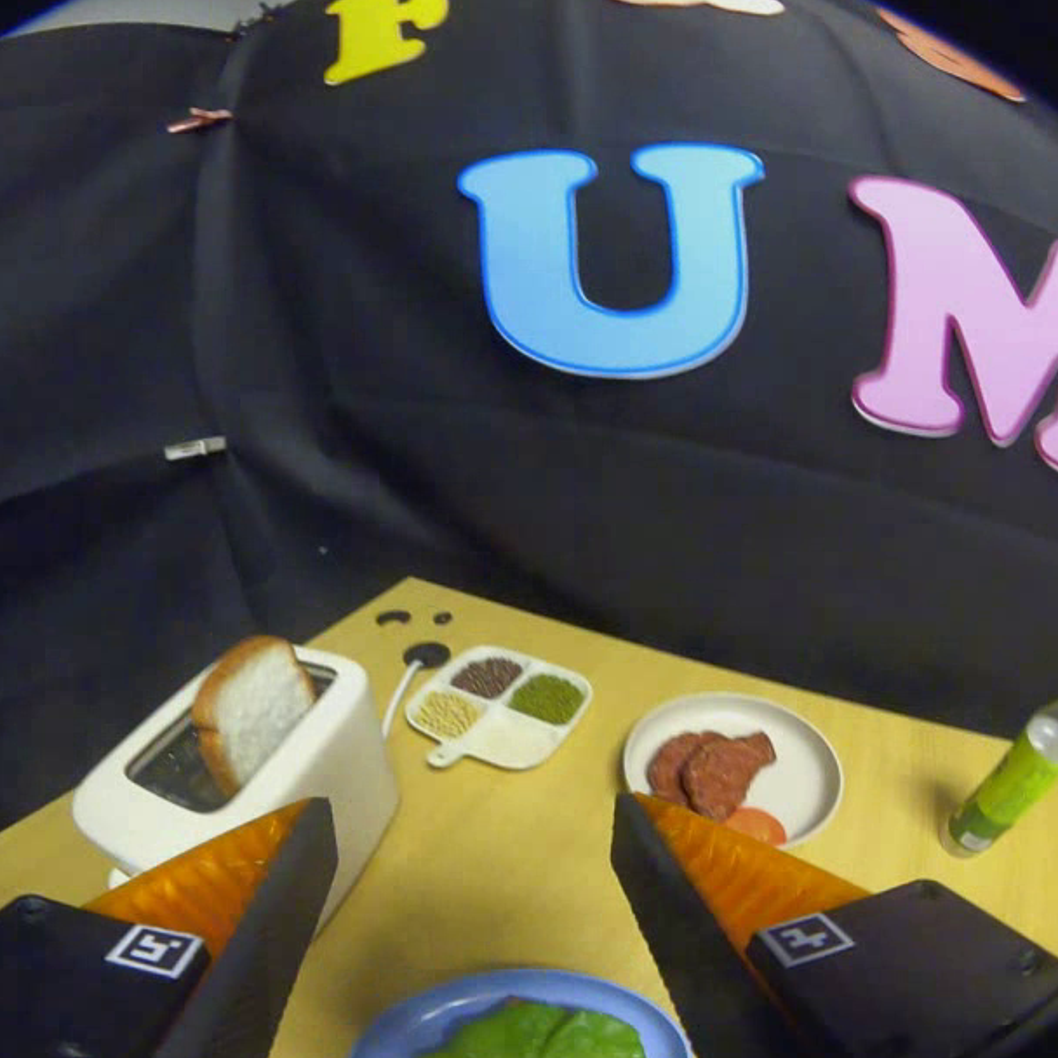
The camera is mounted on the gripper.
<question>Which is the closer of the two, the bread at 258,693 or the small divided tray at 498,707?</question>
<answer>the bread</answer>
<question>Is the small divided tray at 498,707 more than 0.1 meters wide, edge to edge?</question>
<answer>yes</answer>
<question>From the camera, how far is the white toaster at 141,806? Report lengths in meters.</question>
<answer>around 0.257 meters</answer>
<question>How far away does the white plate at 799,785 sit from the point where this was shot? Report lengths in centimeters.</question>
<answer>around 41.8 centimeters</answer>
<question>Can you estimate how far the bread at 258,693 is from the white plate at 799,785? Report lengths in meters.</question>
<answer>around 0.445 meters</answer>
